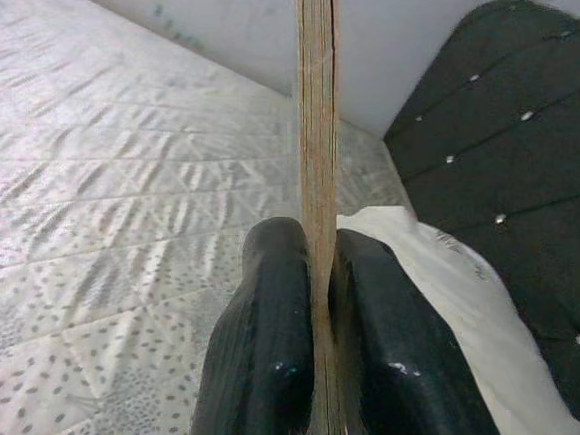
> Pixel column 21, row 374 is how far from the camera? Report lengths in meters. Return JSON.
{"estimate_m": 0.384}
> Let me know the depth of pixel column 10, row 53. Report lengths in meters. Return JSON.
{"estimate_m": 0.784}
> Determine whether the book at column 316, row 128 or pixel column 128, row 61 is closer to the camera. Return JSON.
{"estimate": "book at column 316, row 128"}
> What distance separates pixel column 461, row 108 from the camera? Report lengths in meters. Return JSON.
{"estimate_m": 1.043}
> Between pixel column 173, row 75 and the book at column 316, row 128, what's the distance? Report lengths in meters. Return JSON.
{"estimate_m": 1.057}
